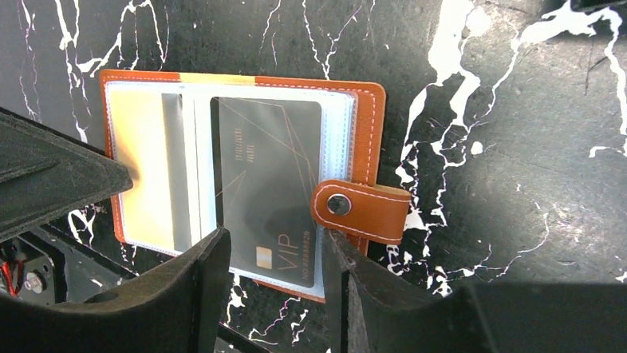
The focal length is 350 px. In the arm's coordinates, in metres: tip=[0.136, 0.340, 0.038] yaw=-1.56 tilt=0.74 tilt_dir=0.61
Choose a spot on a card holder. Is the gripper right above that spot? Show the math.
Card holder: at (242, 149)
Spot straight below the gripper: (287, 225)
Gap right in the image ~ -0.023 m
Gap up in the image ~ 0.034 m
Image right, in the arm's axes = (cos(yaw), sin(yaw)) = (cos(-1.56), sin(-1.56)) = (0.011, -1.000)
Image up, in the arm's axes = (-sin(yaw), cos(yaw)) = (1.000, 0.011)
Move = gap right * image right + gap up * image up = -0.023 * (0.011, -1.000) + 0.034 * (1.000, 0.011) = (0.034, 0.023) m
Target = tip + move = (0.136, 0.340) + (0.034, 0.023) = (0.170, 0.363) m
Length of the move = sqrt(0.034**2 + 0.023**2) = 0.041 m
Lined up (within 0.02 m)? 0.041 >= 0.02, so no
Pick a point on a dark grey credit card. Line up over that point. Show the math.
Dark grey credit card: at (266, 131)
Spot straight below the gripper: (287, 225)
Gap right in the image ~ -0.010 m
Gap up in the image ~ 0.043 m
Image right, in the arm's axes = (cos(yaw), sin(yaw)) = (cos(-1.56), sin(-1.56)) = (0.011, -1.000)
Image up, in the arm's axes = (-sin(yaw), cos(yaw)) = (1.000, 0.011)
Move = gap right * image right + gap up * image up = -0.010 * (0.011, -1.000) + 0.043 * (1.000, 0.011) = (0.043, 0.010) m
Target = tip + move = (0.136, 0.340) + (0.043, 0.010) = (0.179, 0.350) m
Length of the move = sqrt(0.043**2 + 0.010**2) = 0.044 m
Lined up before moving (within 0.02 m)? 0.044 >= 0.02, so no
